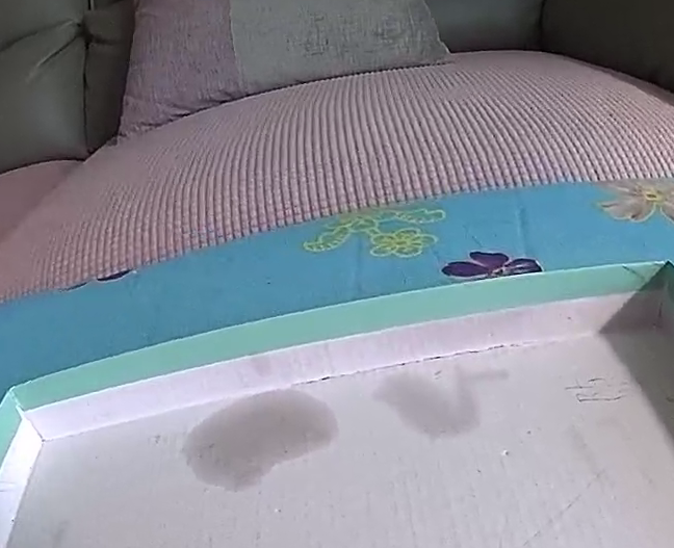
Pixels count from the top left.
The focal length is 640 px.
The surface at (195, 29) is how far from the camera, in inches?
30.0 in
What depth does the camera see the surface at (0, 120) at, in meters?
0.934 m
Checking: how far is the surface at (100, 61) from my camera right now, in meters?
0.958 m
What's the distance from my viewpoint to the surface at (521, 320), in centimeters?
25.5 cm
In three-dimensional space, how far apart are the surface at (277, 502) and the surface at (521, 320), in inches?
4.9 in
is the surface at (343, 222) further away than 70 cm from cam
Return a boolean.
false
